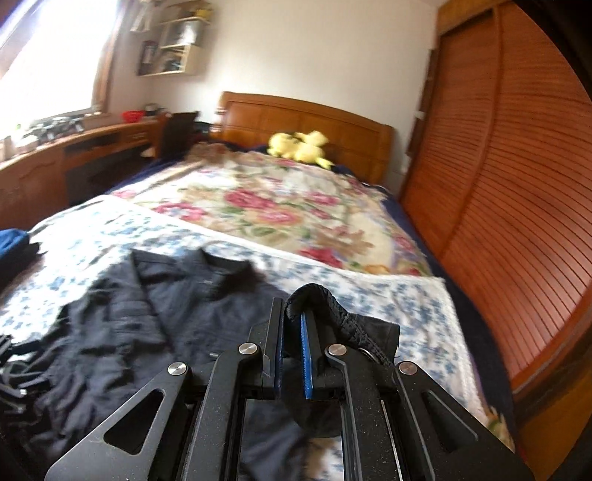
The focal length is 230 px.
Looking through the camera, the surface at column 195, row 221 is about 28.2 inches away.
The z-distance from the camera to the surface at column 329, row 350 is 3.1 inches.
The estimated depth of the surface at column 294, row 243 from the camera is 28.8 inches.
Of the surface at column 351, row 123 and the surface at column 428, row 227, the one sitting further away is the surface at column 351, row 123.
